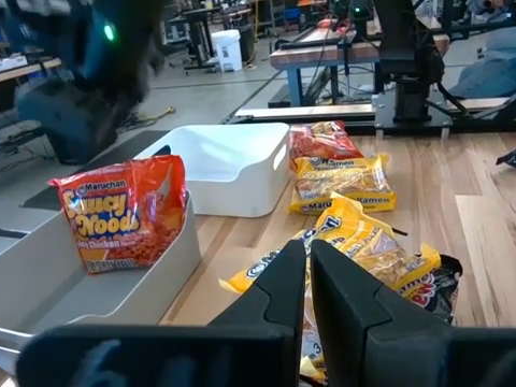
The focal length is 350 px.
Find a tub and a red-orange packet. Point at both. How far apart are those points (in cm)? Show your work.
Tub: at (30, 289), depth ≈ 33.6 cm
Red-orange packet: at (123, 211), depth ≈ 35.8 cm
Difference across the image ≈ 11.1 cm
Depth difference = 35.8 - 33.6 = 2.2 cm
Distance = √(difference across the image² + depth difference²) = √(11.1² + 2.2²) = 11.3 cm
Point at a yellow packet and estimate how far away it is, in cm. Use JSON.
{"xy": [362, 242], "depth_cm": 27.1}
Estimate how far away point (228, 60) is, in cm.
557.9
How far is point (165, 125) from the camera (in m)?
3.725
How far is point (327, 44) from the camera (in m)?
1.637
